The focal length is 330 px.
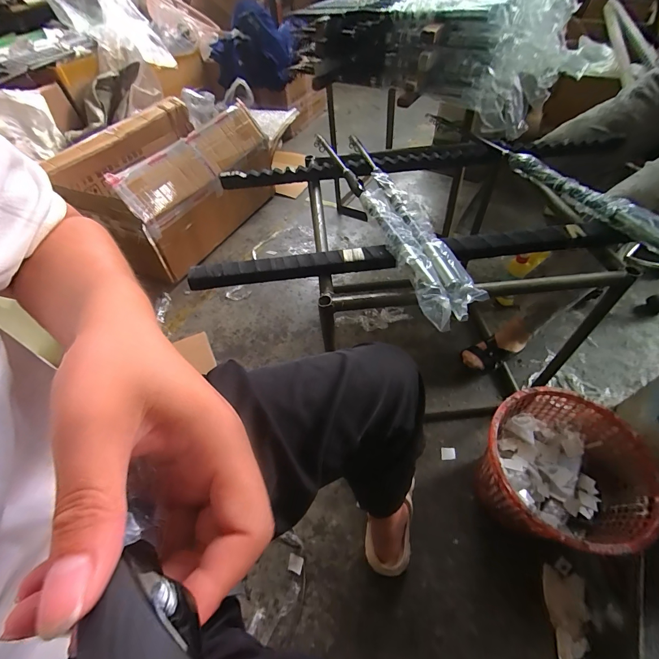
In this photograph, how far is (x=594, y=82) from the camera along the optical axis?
138.0 centimetres

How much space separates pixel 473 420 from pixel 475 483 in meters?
0.164

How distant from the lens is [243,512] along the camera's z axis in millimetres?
122

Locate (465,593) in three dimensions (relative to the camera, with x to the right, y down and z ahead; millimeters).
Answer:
(285, 552, 696)

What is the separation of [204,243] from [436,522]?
1329mm

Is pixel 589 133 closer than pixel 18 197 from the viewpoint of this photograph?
No

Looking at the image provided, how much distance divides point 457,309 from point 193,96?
175.4 centimetres

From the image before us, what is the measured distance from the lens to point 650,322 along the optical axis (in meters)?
1.072

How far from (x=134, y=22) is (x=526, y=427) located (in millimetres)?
2162

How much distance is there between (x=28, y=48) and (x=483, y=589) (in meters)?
2.385

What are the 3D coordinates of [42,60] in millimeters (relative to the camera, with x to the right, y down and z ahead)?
(-1157, -1082, 1341)

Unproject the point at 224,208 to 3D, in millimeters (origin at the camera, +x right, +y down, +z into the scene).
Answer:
(-459, -528, 1450)

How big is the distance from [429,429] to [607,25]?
1855 mm

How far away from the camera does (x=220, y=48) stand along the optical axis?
5.639 ft

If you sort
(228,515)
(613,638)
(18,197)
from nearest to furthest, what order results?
(228,515) → (18,197) → (613,638)

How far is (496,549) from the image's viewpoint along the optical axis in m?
0.738

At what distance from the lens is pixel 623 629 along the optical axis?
61.7 centimetres

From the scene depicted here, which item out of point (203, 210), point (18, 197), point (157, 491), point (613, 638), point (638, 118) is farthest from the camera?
point (203, 210)

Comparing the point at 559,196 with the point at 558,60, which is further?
the point at 558,60

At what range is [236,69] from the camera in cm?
164.7

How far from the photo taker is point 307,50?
42.11 inches

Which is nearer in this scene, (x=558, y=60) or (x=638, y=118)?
(x=638, y=118)

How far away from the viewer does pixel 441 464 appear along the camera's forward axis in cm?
86.8
